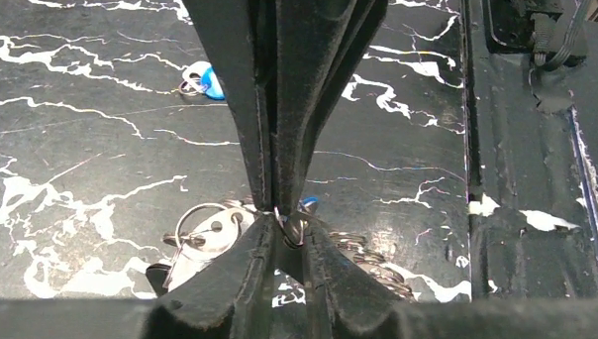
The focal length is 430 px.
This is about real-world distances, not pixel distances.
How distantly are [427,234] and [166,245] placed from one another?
0.443ft

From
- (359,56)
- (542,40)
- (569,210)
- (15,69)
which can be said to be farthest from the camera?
(542,40)

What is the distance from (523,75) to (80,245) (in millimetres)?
297

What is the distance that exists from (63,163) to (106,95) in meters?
0.051

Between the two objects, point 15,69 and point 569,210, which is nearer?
point 569,210

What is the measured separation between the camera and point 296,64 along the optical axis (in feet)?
0.322

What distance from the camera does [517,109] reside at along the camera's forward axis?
281 mm

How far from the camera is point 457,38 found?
30.9 centimetres

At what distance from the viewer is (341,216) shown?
9.01 inches

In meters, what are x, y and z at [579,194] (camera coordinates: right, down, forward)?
(0.164, 0.015, 0.250)

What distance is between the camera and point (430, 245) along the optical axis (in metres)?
0.224

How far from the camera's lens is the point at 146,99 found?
26.0 centimetres

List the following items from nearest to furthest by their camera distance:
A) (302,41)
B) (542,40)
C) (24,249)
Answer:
(302,41) < (24,249) < (542,40)

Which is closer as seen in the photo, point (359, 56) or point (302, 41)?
point (302, 41)

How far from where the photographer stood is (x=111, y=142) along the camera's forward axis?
243 millimetres

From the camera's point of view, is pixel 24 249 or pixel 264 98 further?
pixel 24 249

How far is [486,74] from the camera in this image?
0.296m

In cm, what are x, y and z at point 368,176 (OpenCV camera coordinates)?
(3.9, 0.4, 24.3)

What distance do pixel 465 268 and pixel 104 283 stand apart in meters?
0.179

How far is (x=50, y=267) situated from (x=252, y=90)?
159 mm

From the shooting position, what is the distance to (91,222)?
0.217 metres

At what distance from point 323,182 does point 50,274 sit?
0.144 m

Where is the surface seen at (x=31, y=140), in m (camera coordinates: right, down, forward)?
(-0.152, -0.017, 0.239)
